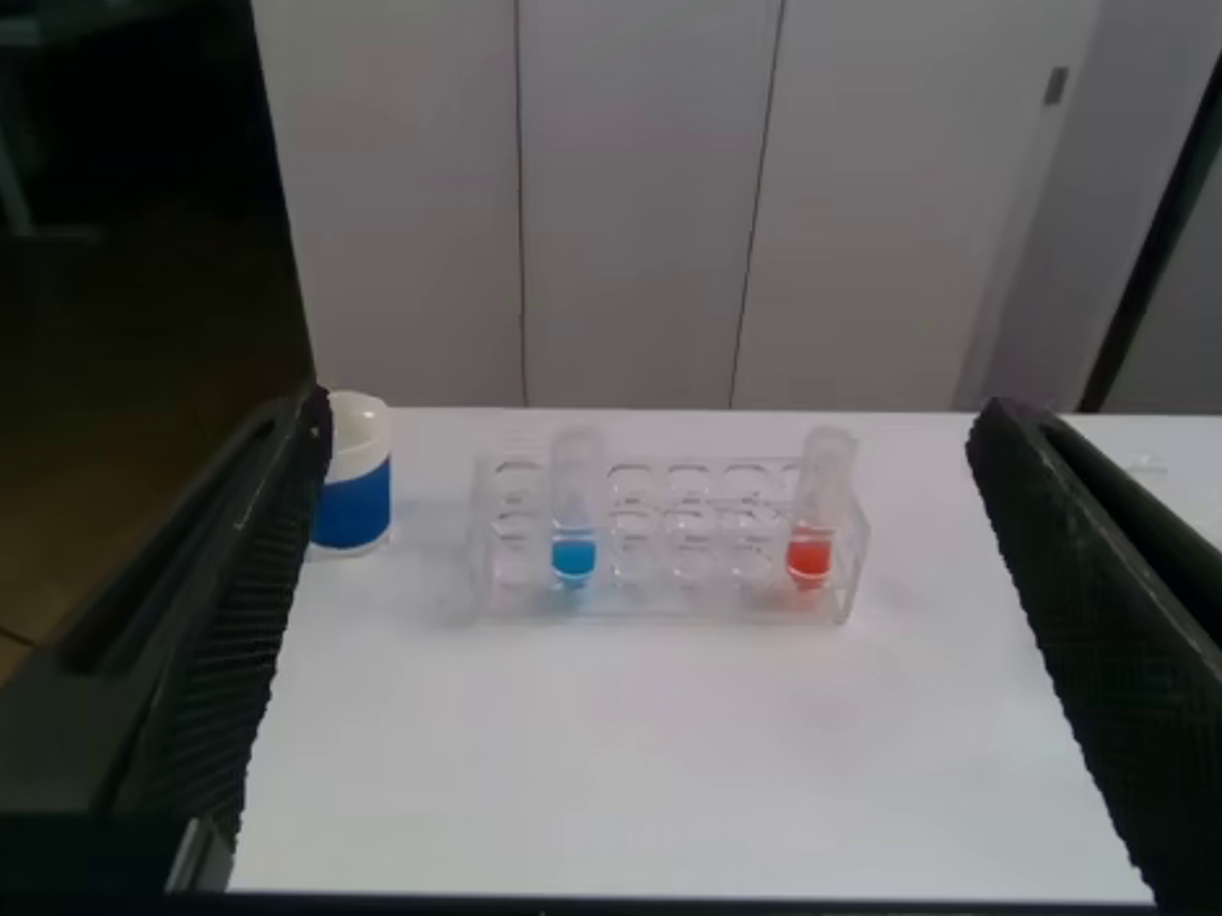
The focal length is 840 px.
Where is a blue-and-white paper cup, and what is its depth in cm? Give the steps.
Position in the image: (354, 512)
Edge pixels: (347, 554), (368, 395)
Size in the image = sqrt((368 - 347)^2 + (554 - 395)^2) = 160 px
Real size: about 10.8 cm
Distance from the camera = focal length * real size / size in the image = 840 * 10.8 / 160 = 56.7 cm
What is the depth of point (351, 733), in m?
0.456
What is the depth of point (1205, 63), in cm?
114.7
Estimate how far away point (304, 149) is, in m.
1.162
